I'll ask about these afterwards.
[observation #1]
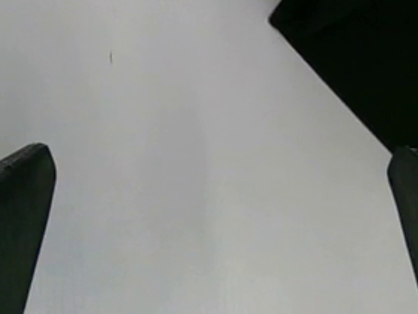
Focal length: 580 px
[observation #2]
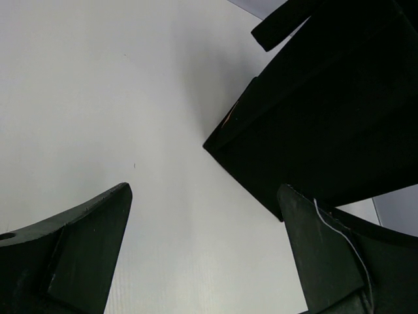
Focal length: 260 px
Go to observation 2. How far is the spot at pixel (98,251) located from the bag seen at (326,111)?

About 28.1 centimetres apart.

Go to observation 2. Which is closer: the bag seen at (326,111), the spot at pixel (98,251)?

Going with the spot at pixel (98,251).

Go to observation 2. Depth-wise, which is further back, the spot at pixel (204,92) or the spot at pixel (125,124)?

The spot at pixel (204,92) is the farther one.

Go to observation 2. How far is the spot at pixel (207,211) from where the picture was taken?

It's 39.4 centimetres away.

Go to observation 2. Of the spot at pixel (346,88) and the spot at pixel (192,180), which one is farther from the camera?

The spot at pixel (192,180) lies farther out.

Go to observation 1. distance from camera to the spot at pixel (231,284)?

Around 35.2 centimetres.

